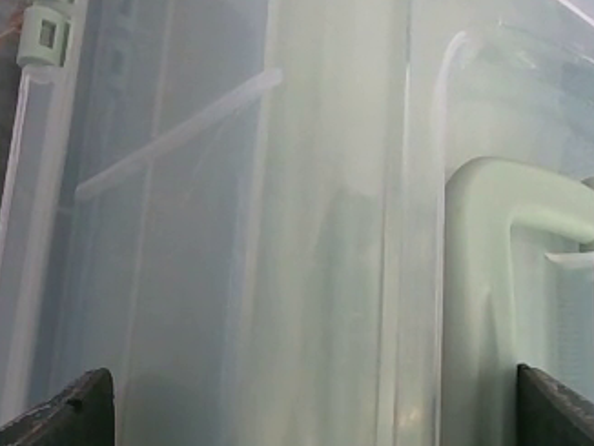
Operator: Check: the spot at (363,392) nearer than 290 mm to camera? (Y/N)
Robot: Y.
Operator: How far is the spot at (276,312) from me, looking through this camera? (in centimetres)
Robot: 11.6 cm.
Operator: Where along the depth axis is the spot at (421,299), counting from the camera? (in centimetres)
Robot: 13.0 cm.
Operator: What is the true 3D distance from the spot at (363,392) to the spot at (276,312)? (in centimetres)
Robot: 2.0 cm.
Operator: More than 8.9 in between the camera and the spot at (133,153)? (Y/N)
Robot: N.
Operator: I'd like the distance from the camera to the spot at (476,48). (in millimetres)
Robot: 166 mm.
